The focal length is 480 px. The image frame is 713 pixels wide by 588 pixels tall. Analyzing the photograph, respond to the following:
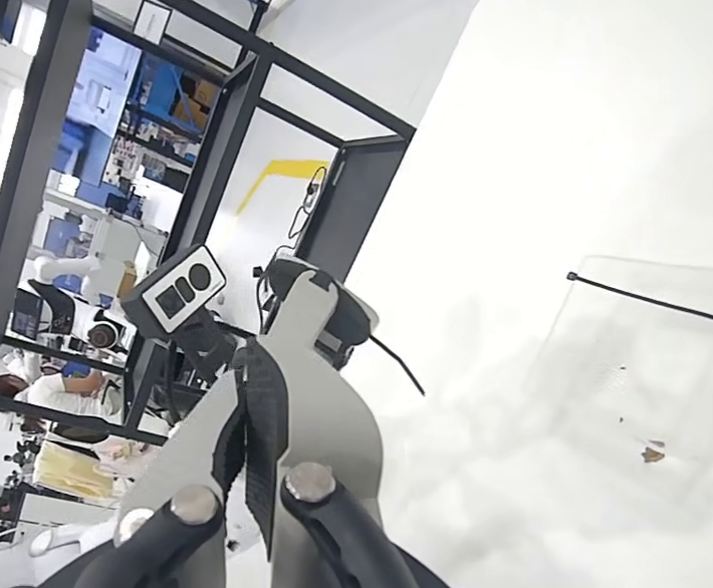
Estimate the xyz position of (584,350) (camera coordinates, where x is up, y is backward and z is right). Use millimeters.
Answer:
(-38, -345, 149)

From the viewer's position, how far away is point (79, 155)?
260.5 centimetres

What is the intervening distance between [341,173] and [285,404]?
116.4 centimetres

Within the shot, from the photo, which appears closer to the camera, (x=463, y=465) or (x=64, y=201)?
(x=463, y=465)

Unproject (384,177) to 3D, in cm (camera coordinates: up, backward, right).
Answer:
(23.6, -101.6, 5.1)

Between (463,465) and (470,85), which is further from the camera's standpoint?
(470,85)

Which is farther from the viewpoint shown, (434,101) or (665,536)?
(434,101)

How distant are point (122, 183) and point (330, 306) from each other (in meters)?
2.97

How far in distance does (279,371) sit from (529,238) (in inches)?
14.03

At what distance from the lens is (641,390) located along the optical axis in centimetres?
30.7

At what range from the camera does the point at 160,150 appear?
271.1 cm

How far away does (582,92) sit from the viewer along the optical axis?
1.397 feet

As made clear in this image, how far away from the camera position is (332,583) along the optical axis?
0.07 m

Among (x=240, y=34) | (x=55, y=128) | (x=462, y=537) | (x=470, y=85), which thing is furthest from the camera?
(x=55, y=128)

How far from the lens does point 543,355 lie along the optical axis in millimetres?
369

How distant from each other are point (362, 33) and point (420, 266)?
7.957 feet

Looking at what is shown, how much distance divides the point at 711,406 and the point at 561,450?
0.290 feet

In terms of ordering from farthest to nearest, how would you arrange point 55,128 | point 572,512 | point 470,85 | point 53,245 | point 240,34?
point 53,245, point 55,128, point 240,34, point 470,85, point 572,512

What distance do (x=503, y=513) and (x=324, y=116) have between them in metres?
2.23

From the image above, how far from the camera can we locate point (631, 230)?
1.145 feet

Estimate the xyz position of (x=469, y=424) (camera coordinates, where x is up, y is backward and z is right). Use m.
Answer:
(-0.104, -0.400, 0.088)

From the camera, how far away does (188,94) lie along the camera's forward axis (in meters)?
2.56

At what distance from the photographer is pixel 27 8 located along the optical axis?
8.655ft
